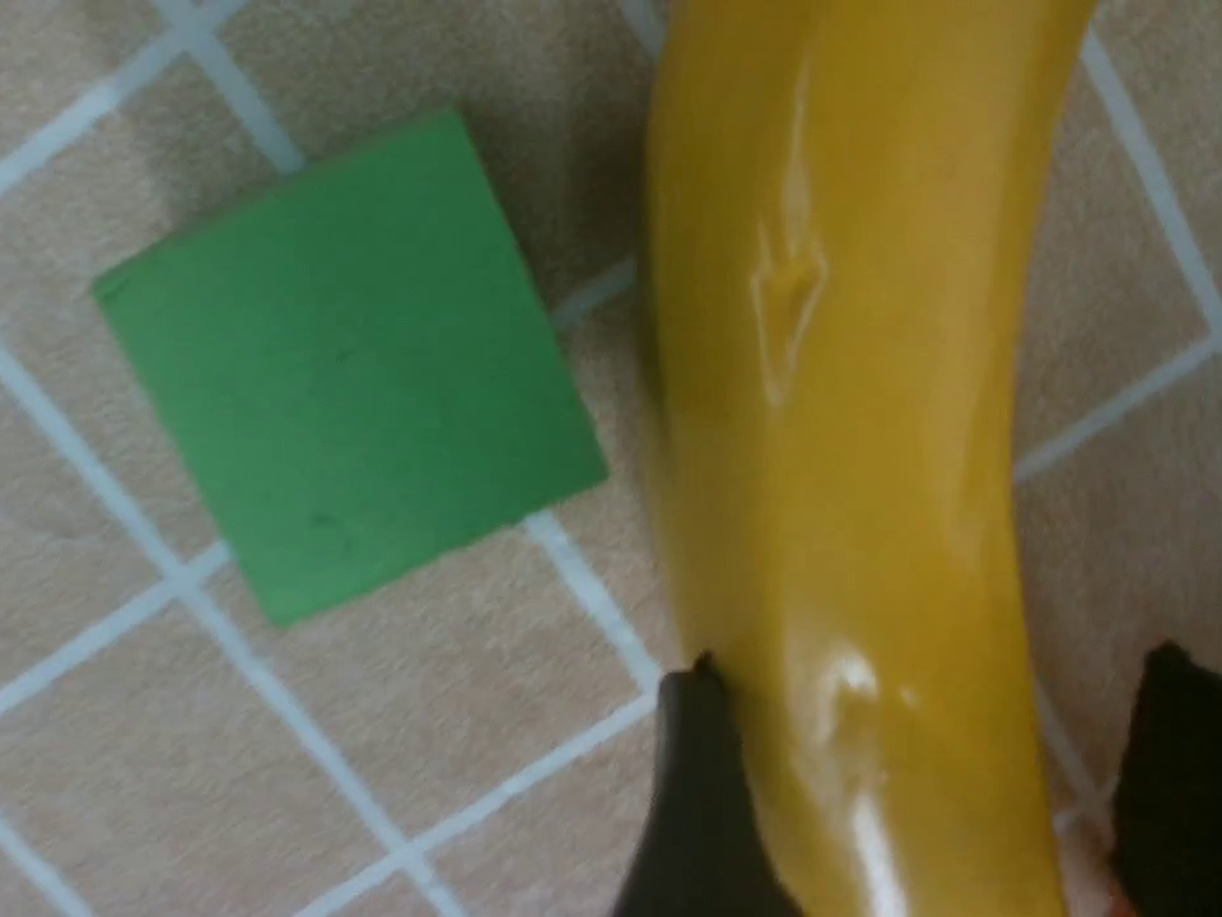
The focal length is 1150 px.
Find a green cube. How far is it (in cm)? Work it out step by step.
Position in the image: (331, 322)
Edges: (271, 192), (441, 553)
Span in pixels = √((441 − 271)² + (553 − 192)²) = 399 px
True span ≈ 3.7 cm
Distance from the camera = focal length × true span ÷ span in pixels = 1150 × 3.7 ÷ 399 = 10.7 cm
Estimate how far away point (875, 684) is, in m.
0.104
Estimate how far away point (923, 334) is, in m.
0.097
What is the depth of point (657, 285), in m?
0.111
